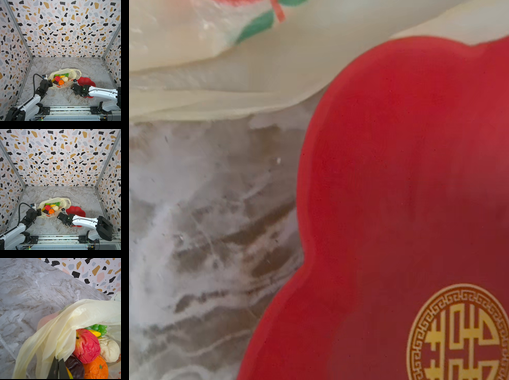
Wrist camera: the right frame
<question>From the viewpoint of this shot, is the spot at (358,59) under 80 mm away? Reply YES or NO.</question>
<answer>NO</answer>
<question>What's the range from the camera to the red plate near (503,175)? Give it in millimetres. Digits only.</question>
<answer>168</answer>
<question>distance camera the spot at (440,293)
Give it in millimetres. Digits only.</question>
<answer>165</answer>
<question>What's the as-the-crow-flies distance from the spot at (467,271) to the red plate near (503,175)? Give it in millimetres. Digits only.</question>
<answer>41</answer>
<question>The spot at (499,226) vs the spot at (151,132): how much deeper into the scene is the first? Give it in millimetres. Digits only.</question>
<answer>30</answer>
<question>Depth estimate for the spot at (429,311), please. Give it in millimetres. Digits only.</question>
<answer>162</answer>
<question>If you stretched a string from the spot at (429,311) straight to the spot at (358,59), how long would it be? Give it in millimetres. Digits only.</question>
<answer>107</answer>
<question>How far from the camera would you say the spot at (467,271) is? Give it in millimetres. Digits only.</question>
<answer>171</answer>
